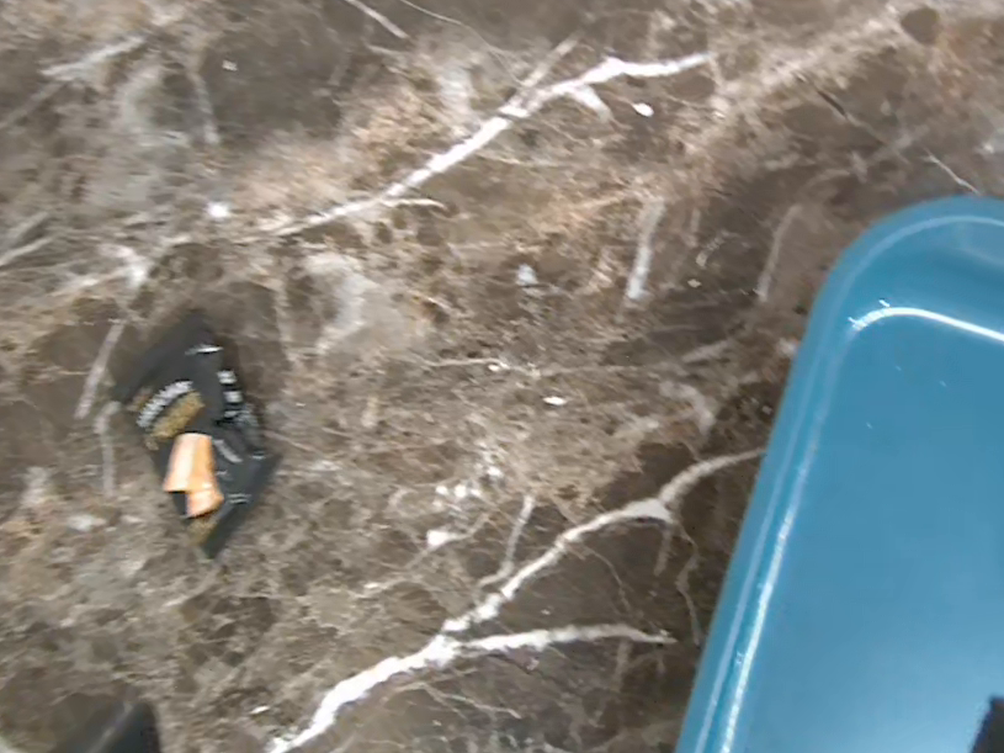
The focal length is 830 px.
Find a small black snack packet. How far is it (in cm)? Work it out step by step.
Pixel: (180, 392)
Edges: (154, 345), (245, 513)
Size in the image = √((245 - 154)² + (513 - 345)²) = 191 px
Physical size ≈ 7.5 cm
Depth = focal length × physical size / size in the image = 830 × 7.5 / 191 = 32.6 cm
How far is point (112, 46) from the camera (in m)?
0.374
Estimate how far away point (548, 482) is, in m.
0.332
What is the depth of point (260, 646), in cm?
33.2
